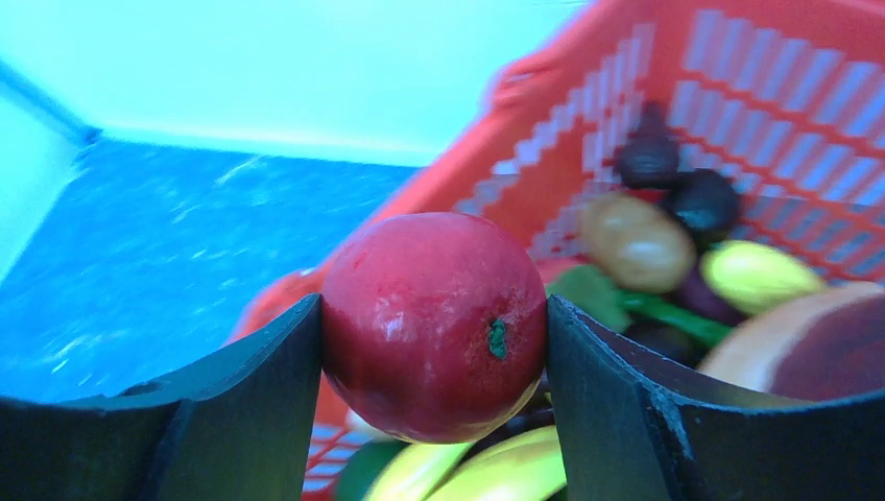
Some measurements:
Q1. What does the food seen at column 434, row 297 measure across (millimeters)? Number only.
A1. 64

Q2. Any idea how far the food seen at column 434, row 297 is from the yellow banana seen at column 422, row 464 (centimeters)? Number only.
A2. 16.5

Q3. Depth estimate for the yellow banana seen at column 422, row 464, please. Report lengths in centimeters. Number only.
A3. 24.4

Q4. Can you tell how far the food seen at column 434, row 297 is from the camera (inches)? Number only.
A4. 4.6

